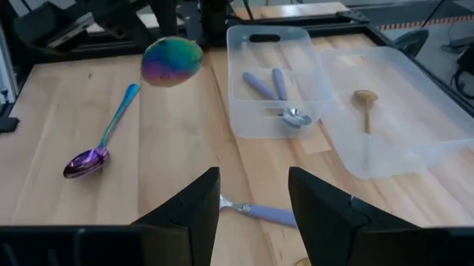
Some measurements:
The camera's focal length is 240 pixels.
am i left of the lavender handle at 277,74
True or false?
=> True
Where's the lilac handle at 277,215 relative to the claw, left or right? Answer in a sentence.
=> The lilac handle at 277,215 lies to the gripper's right.
What is the vertical displacement of the lilac handle at 277,215 from the gripper axis in the gripper frame? Answer in a sentence.
=> The up/down move of the end effector in its own frame that lines it up with the lilac handle at 277,215 is 133 millimetres down.
For alignment with the iridescent spoon at 89,161, would you move the gripper left or right? Answer in a sentence.
=> The iridescent spoon at 89,161 is positioned to the gripper's left.
How far forward, along the gripper's axis, is the lavender handle at 277,74 from the tips of the jaws? Answer in a sentence.
=> In the gripper's forward direction, the gap from the tips to the lavender handle at 277,74 measures 374 millimetres.
State whether the gold spoon at 367,97 appears left or right of the gripper. Answer in a sentence.
=> With the gripper as reference, the gold spoon at 367,97 sits to the right.
How much more must the gripper move forward for its fingers to be level with the gold spoon at 367,97? Answer in a sentence.
=> The along-axis distance from the fingertips to the gold spoon at 367,97 works out to 329 millimetres.
Say the depth of the iridescent spoon at 89,161. Answer in a sentence.
=> The camera depth at the iridescent spoon at 89,161 is 303 millimetres.
